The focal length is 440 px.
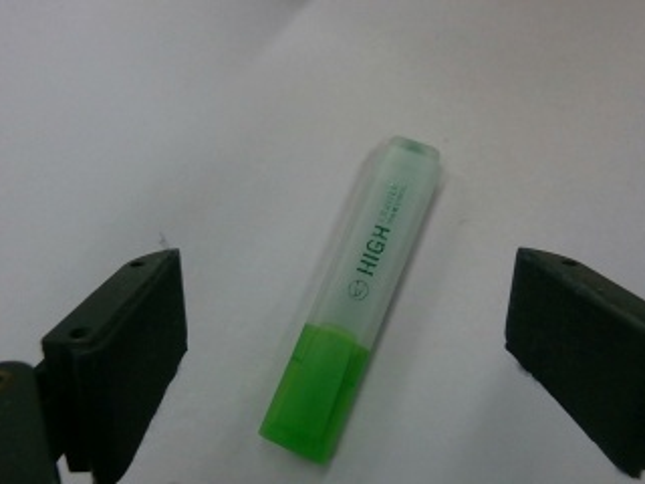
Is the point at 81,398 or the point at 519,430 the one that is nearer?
the point at 81,398

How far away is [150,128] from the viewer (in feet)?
0.655

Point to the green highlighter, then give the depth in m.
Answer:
(359,293), 0.156 m

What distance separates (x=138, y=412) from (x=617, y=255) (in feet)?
0.577

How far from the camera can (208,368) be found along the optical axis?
0.162 meters

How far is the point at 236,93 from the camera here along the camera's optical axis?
0.204 m

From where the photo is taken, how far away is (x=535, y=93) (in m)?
0.197

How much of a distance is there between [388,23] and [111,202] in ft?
0.509

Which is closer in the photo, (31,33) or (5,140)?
(5,140)

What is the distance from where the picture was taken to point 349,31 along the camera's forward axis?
213mm

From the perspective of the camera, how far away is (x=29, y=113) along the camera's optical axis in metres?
0.206

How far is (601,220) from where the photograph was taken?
175 millimetres

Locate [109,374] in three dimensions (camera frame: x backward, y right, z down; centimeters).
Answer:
(-6.5, -3.2, 2.0)

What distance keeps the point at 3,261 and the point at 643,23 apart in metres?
0.307

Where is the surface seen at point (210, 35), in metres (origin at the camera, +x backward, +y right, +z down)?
(-0.217, -0.056, -0.103)

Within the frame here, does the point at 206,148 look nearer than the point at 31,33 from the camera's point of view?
Yes

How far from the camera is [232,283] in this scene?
0.567 ft

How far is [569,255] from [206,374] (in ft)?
0.478
